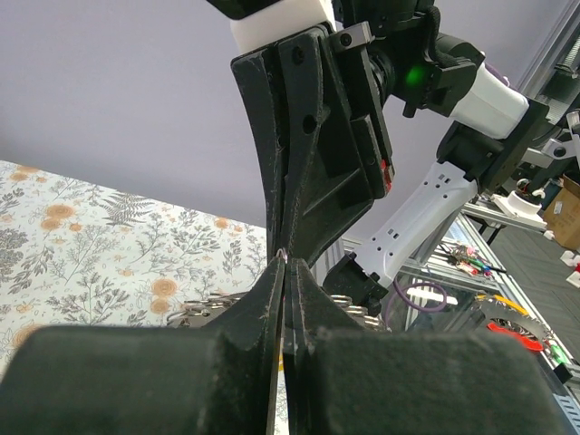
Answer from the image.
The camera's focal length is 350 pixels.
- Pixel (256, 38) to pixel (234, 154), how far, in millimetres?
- My estimate is 593 mm.
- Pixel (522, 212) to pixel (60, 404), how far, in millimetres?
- My estimate is 1536 mm.
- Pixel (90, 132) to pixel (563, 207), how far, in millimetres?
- My estimate is 4550 mm.
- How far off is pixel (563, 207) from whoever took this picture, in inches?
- Depth: 149.1 in.
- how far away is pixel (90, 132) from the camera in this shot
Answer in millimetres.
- I'd say 741 mm.
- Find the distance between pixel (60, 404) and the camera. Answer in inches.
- 1.2 in or so.
